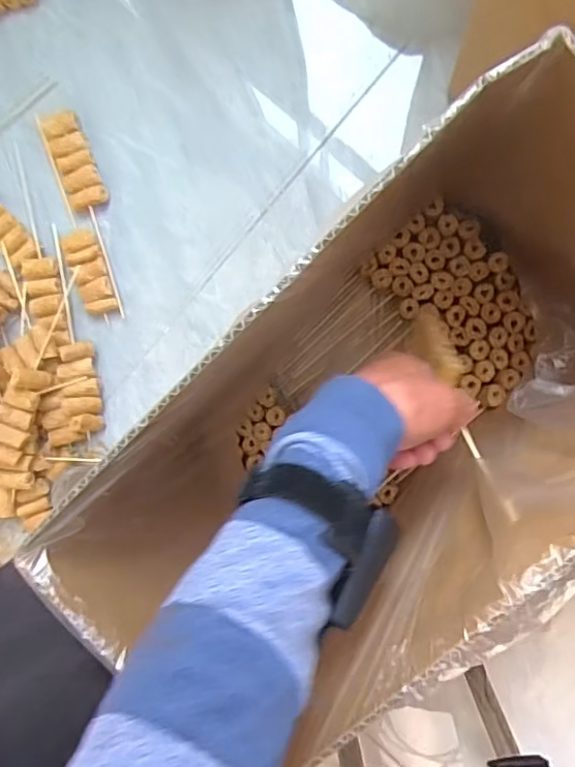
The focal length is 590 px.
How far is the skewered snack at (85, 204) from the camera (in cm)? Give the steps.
Endpoints: (64, 110), (104, 318)
Actual size ≈ 22.5 cm
Size in the image = √((104 − 64)² + (318 − 110)²) = 212 px
Depth = focal length × actual size ÷ size in the image = 590 × 22.5 ÷ 212 = 62.6 cm
